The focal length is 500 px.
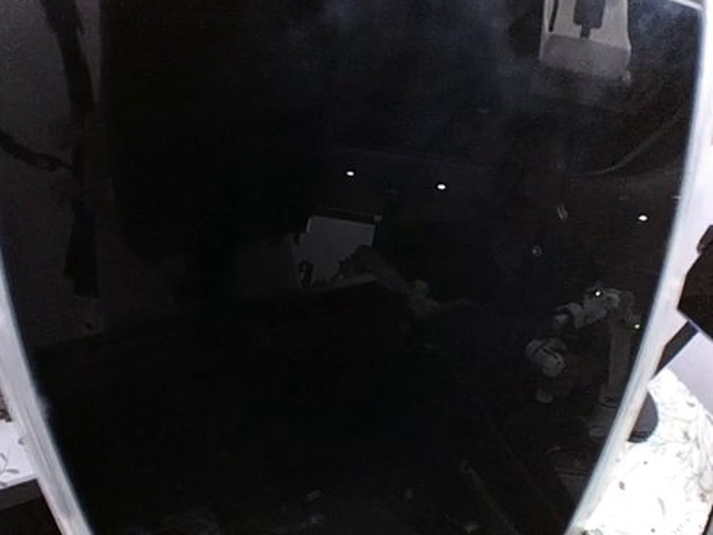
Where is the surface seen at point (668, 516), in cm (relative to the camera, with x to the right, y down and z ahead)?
(31.7, 24.7, 39.1)

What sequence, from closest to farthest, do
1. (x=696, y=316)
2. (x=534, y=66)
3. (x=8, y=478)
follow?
(x=534, y=66), (x=8, y=478), (x=696, y=316)

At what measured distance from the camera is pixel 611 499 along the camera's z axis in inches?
15.27

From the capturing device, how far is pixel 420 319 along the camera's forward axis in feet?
0.173

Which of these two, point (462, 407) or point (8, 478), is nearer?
point (462, 407)

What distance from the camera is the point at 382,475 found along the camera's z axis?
5.9 cm

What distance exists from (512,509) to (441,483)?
0.012 metres

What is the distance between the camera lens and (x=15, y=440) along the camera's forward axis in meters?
0.249

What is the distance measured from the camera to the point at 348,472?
2.32 inches

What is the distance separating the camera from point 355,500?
0.199 feet

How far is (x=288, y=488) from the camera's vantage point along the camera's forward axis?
0.194 ft

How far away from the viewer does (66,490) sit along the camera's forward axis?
0.166 ft

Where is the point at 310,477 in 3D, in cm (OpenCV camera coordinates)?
(-0.6, 2.6, 5.9)

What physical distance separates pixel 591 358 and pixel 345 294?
0.031m

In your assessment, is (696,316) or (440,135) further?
(696,316)

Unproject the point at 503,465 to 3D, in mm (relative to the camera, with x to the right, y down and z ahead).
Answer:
(19, 26, 60)

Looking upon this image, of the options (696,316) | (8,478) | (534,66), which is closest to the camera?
(534,66)

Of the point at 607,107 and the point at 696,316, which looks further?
the point at 696,316

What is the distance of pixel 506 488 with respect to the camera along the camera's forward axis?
6.1 cm

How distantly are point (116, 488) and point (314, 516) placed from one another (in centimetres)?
2.7

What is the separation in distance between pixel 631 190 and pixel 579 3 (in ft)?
0.069

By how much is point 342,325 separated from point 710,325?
1.485 feet
